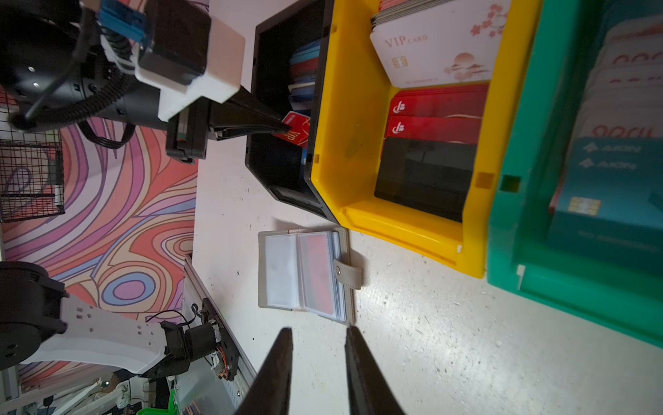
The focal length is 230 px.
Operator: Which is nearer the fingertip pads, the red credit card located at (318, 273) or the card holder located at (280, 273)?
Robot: Relative to the fingertips, the closer of the red credit card located at (318, 273) and the card holder located at (280, 273) is the red credit card.
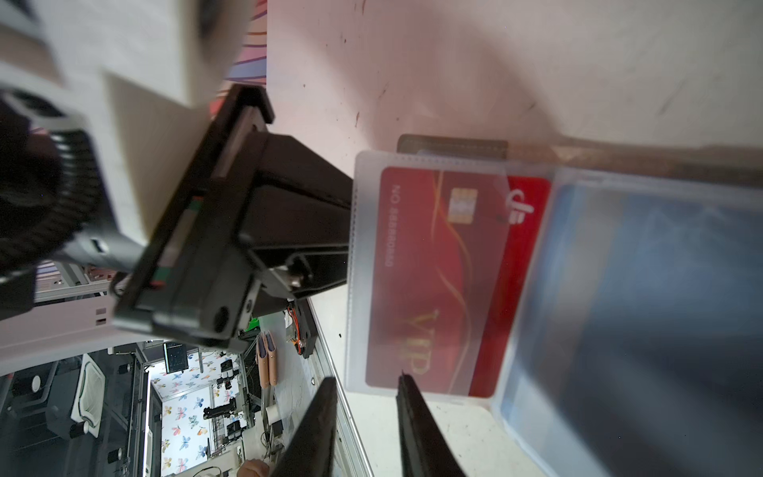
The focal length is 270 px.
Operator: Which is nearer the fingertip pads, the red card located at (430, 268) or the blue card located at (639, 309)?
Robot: Relative to the fingertips, the closer of the red card located at (430, 268) and the blue card located at (639, 309) is the red card.
